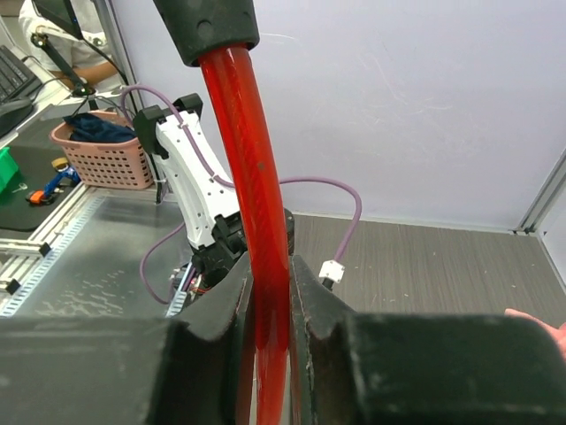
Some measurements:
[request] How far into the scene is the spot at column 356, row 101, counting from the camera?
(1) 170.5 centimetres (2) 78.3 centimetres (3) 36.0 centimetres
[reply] (2)
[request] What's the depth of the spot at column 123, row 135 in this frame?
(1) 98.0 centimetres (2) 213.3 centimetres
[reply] (1)
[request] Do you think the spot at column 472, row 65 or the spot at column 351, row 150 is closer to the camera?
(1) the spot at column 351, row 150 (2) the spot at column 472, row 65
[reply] (2)
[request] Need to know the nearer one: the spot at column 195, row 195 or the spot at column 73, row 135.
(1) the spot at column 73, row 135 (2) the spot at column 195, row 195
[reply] (2)
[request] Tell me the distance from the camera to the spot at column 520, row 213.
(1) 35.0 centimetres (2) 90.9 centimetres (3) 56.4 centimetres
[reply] (2)
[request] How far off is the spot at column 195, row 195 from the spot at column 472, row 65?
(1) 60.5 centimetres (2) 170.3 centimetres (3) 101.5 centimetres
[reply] (1)
